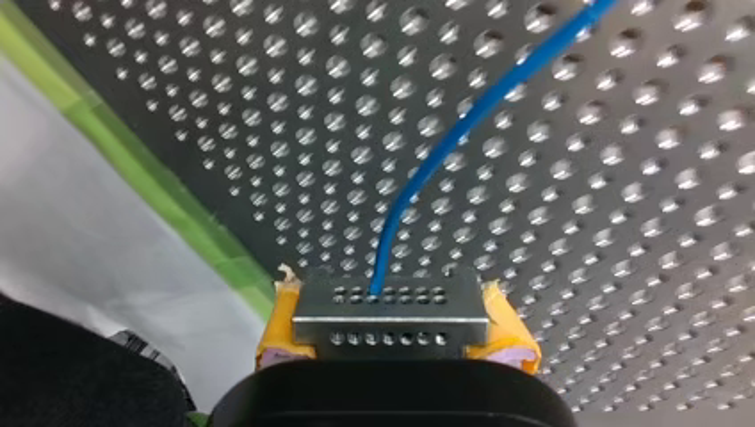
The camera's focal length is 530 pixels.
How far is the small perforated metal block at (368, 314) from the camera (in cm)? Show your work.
Actual size ≈ 3.9 cm
Edge pixels: (294, 315), (485, 313)
Apparent size = sqrt((485 - 294)^2 + (315 - 313)^2) = 191 px
Depth = focal length * actual size / apparent size = 530 * 3.9 / 191 = 10.8 cm
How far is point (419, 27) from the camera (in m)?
0.197
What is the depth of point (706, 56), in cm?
17.0
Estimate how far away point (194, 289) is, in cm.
41.1
